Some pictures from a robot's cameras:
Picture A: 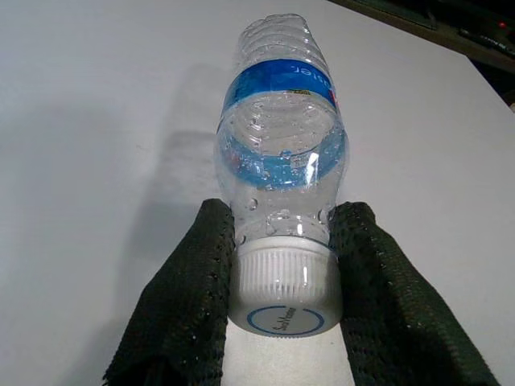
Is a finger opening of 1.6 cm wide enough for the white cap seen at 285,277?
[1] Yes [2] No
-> [2] No
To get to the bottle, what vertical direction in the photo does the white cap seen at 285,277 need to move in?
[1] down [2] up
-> [2] up
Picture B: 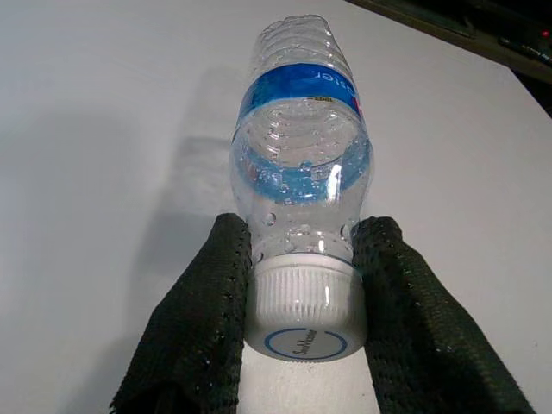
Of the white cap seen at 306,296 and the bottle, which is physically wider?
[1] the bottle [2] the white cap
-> [1] the bottle
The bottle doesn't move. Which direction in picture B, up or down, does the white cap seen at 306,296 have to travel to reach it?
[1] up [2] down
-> [1] up
